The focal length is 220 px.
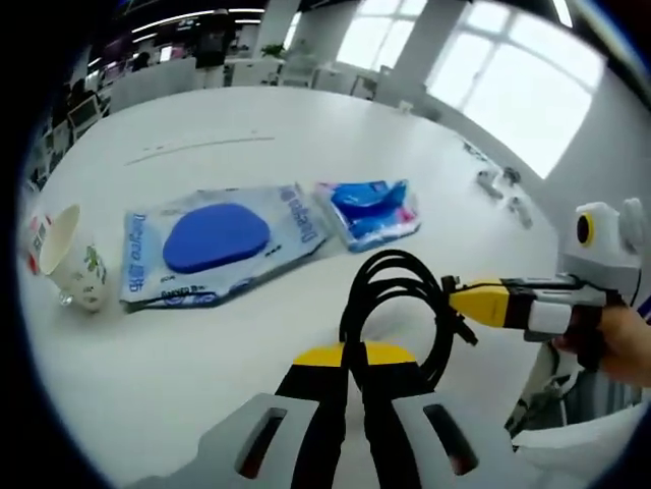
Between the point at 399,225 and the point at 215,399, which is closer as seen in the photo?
the point at 215,399

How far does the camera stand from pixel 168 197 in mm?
197

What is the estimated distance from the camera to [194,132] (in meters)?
0.30

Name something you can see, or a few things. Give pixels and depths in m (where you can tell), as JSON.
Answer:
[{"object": "paper cup", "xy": [71, 255]}, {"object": "white table", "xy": [203, 336], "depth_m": 0.132}, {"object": "blue pouch", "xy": [371, 209], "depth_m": 0.265}, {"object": "coiled black cable", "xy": [392, 306]}]

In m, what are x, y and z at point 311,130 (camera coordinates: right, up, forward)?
(-0.079, 0.268, 0.423)

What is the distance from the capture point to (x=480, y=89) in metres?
1.40

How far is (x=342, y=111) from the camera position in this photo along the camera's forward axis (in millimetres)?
611

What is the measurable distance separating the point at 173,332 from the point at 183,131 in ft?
1.34

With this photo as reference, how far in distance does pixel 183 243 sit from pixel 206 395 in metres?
0.14

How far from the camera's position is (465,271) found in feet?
0.92

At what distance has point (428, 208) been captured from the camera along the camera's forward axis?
0.36 meters

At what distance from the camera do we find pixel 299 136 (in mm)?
389

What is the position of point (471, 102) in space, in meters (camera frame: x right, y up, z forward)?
(1.279, 1.533, 1.552)

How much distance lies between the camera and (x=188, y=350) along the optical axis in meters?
0.12

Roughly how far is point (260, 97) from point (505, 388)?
0.91 m

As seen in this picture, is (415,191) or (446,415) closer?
(446,415)

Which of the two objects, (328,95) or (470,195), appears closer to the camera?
(470,195)

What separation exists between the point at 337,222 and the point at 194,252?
0.479 ft
